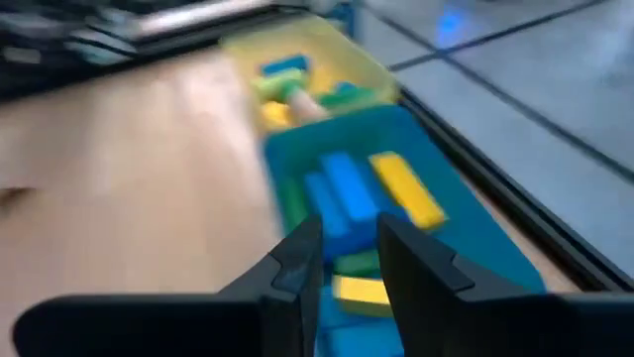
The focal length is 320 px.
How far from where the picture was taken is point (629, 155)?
1343 millimetres

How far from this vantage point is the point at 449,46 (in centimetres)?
205.1

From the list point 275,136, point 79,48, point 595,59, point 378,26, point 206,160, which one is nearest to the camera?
point 275,136

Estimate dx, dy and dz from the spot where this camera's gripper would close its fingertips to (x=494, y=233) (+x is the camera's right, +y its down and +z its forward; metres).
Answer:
(0.098, 0.016, 0.085)

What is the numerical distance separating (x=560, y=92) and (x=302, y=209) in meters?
1.946

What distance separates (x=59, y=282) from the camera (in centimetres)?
26.2

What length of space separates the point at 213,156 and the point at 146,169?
72mm

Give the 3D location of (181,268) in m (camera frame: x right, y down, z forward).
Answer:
(-0.110, 0.075, 0.263)

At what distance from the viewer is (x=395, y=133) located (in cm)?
28.0

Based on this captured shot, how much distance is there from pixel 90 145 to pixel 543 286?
0.448m

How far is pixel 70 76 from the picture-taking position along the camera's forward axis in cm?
46.1

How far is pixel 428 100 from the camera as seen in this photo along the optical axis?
169.6cm

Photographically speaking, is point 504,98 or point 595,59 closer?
point 504,98

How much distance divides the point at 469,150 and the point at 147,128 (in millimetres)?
362

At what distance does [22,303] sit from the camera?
25.2cm

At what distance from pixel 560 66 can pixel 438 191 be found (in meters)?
2.131

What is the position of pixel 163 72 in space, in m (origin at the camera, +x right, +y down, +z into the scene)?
(-0.226, -0.155, 0.476)

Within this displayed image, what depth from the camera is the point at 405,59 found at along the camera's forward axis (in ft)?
6.550

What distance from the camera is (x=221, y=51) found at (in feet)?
1.661

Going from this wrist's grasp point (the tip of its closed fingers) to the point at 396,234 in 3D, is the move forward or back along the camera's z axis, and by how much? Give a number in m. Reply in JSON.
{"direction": "back", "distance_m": 0.023}

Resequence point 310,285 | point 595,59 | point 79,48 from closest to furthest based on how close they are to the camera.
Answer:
point 310,285, point 79,48, point 595,59

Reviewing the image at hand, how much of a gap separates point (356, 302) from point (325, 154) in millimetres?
135

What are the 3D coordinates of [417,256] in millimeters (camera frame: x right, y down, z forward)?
(23, 18, 73)

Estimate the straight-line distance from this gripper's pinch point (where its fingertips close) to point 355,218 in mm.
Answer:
139

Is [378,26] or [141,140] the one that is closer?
[141,140]

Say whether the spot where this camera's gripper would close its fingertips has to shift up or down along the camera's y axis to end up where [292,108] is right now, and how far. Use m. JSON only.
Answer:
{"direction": "up", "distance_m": 0.085}

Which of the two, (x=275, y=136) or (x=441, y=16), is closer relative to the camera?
(x=275, y=136)
